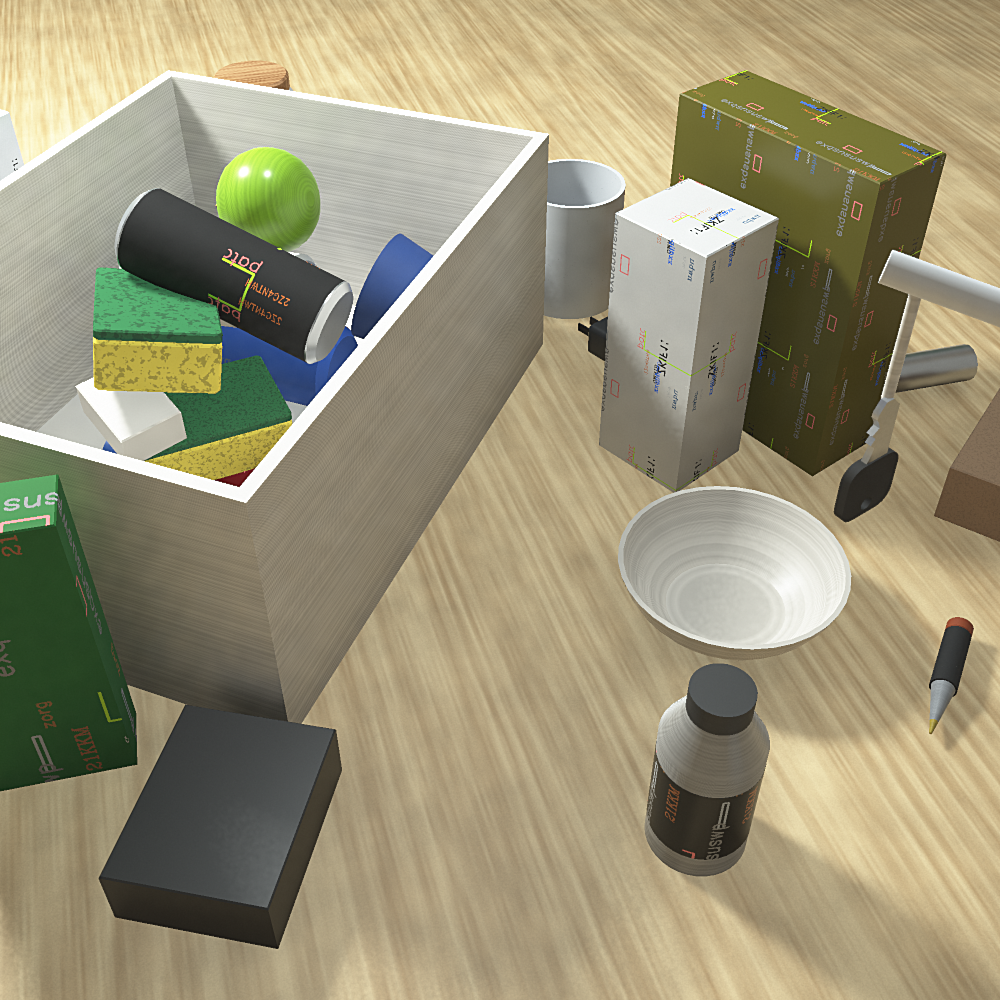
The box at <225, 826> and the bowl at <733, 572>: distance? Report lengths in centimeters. ~33.7 centimetres
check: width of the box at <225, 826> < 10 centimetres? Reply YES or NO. YES
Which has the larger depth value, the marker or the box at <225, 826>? the marker
